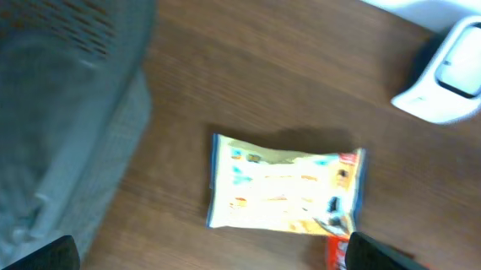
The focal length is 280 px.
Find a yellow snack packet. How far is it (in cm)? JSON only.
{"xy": [287, 191], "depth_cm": 38.8}
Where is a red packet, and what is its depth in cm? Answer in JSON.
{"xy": [334, 260], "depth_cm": 40.5}
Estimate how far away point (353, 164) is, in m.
0.381
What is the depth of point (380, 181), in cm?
43.3
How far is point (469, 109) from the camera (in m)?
0.378
